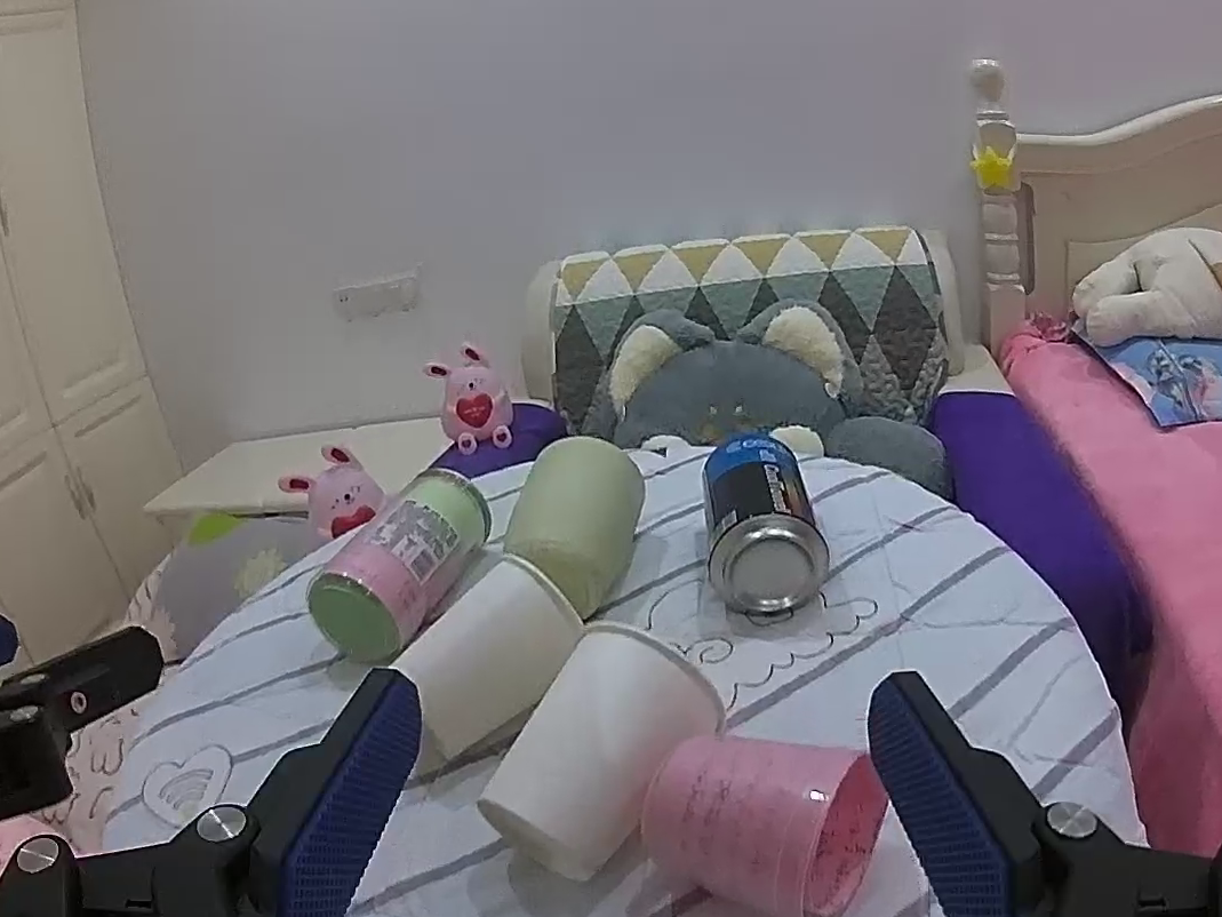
Prompt: In which direction, leftward or rightward from the camera, would a sideways sweep of the pale green cup seen at 573,533 bring it into contact with the pink cup seen at 768,842?
Response: rightward

Prompt: To start with the rightmost of the two items in the image, which should the arm pick up, the pale green cup seen at 573,533 or the pink cup seen at 768,842?
Response: the pink cup

Prompt: Would rotating the camera to the right push the green-and-pink tin seen at 398,565 further from the centre of view?
Response: yes

Prompt: With depth measured from the camera, does `depth(the pink cup seen at 768,842) > depth(the pale green cup seen at 573,533)` hold?
Response: no

Prompt: Suppose scene points in front of the lens get negative z values. Which object's z is the minimum of the two, the grey plush cat or the pale green cup seen at 573,533?
Response: the grey plush cat

